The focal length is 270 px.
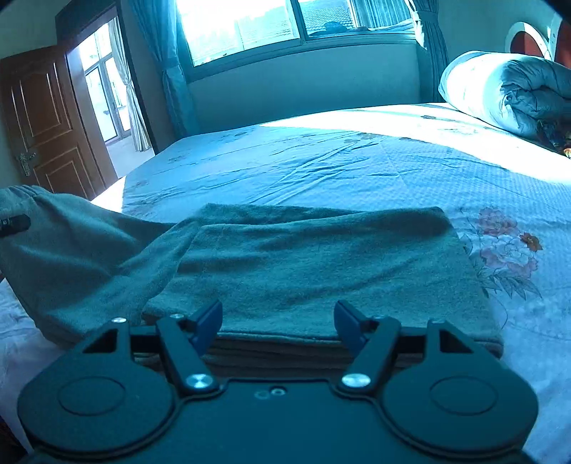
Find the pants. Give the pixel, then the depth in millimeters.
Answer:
(321, 264), 226 millimeters

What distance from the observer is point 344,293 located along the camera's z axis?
0.182m

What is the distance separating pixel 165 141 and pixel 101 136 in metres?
0.983

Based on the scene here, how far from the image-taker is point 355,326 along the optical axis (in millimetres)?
99

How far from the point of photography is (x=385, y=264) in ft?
0.686

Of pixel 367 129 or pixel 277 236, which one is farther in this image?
pixel 367 129

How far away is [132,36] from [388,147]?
2.037m

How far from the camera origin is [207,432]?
1.61 inches

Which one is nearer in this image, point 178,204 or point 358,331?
point 358,331

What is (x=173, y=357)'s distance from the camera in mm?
65

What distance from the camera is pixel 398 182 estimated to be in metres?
0.360

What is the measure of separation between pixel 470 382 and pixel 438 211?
0.232 meters

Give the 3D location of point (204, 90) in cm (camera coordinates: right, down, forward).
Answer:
(-50.9, -103.8, 154.1)

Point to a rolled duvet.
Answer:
(499, 93)

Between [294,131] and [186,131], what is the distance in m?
1.074

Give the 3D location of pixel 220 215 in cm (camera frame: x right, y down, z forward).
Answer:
(-7.8, -3.6, 34.3)

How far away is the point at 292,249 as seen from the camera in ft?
0.824

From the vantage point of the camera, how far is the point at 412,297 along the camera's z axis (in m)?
0.176

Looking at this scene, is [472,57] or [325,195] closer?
[325,195]
